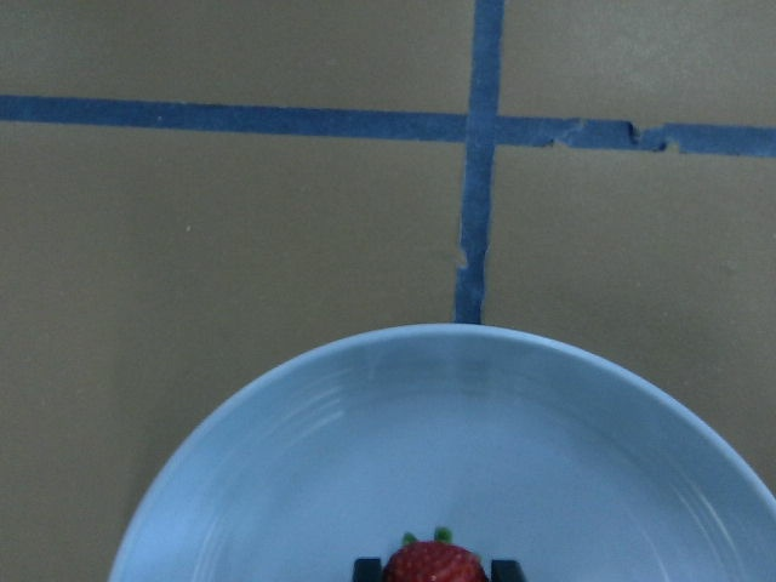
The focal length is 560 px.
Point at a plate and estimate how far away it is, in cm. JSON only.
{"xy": [513, 439], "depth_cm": 17.1}
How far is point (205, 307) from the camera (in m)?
0.190
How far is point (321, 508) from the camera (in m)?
0.176
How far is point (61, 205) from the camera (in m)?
0.198
